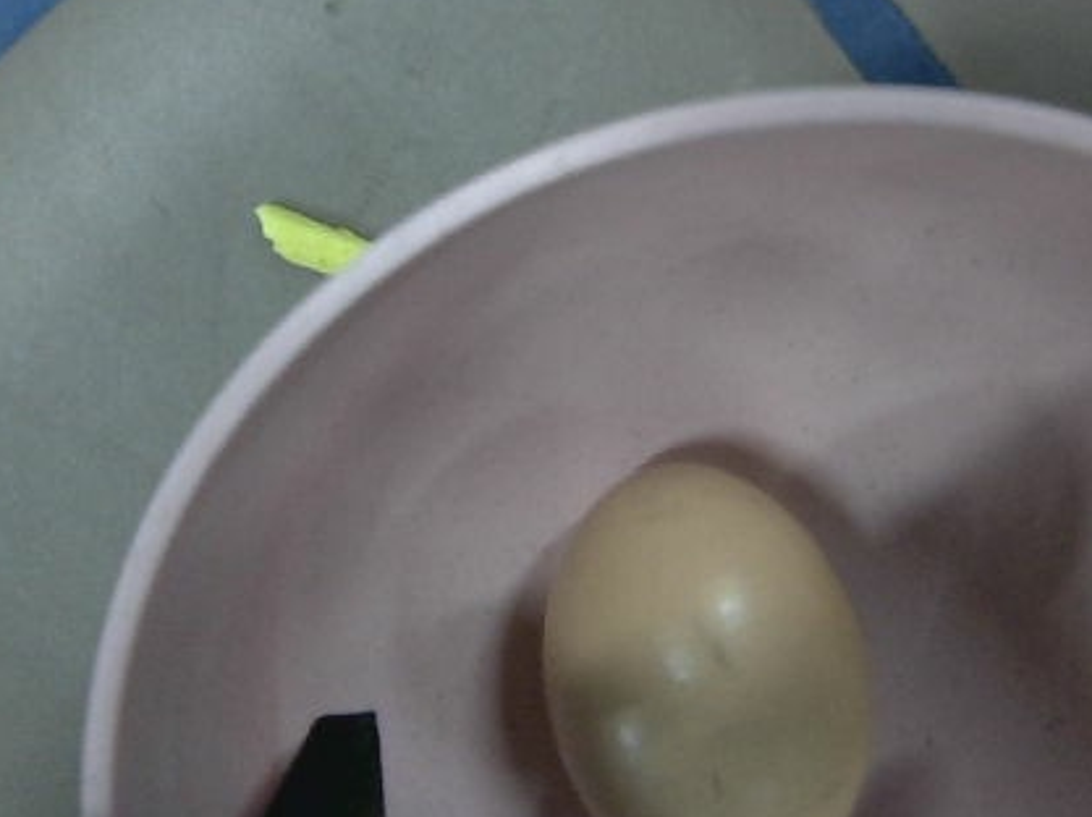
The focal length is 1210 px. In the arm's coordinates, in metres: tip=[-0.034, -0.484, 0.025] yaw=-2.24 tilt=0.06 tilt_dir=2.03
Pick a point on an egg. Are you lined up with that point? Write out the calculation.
Egg: pixel (708, 708)
Where the gripper would land: (742, 739)
Error right in the image ≈ -0.004 m
Error up in the image ≈ 0.008 m
Image right, in the arm's axes = (cos(yaw), sin(yaw)) = (cos(-2.24), sin(-2.24)) = (-0.620, -0.784)
Image up, in the arm's axes = (-sin(yaw), cos(yaw)) = (0.784, -0.620)
Move = error right * image right + error up * image up = -0.004 * (-0.620, -0.784) + 0.008 * (0.784, -0.620) = (0.009, -0.002) m
Goal = tip + move = (-0.034, -0.484) + (0.009, -0.002) = (-0.025, -0.486) m
Length of the move = sqrt(0.009^2 + (-0.002)^2) = 0.009 m
Lined up (within 0.02 m)? 0.009 < 0.02, so yes
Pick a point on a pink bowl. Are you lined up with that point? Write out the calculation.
Pink bowl: pixel (983, 383)
Where the gripper would land: (742, 739)
Error right in the image ≈ 0.035 m
Error up in the image ≈ 0.044 m
Image right, in the arm's axes = (cos(yaw), sin(yaw)) = (cos(-2.24), sin(-2.24)) = (-0.620, -0.784)
Image up, in the arm's axes = (-sin(yaw), cos(yaw)) = (0.784, -0.620)
Move = error right * image right + error up * image up = 0.035 * (-0.620, -0.784) + 0.044 * (0.784, -0.620) = (0.013, -0.055) m
Goal = tip + move = (-0.034, -0.484) + (0.013, -0.055) = (-0.021, -0.539) m
Length of the move = sqrt(0.013^2 + (-0.055)^2) = 0.057 m
Lined up (within 0.02 m)? 0.057 >= 0.02, so no
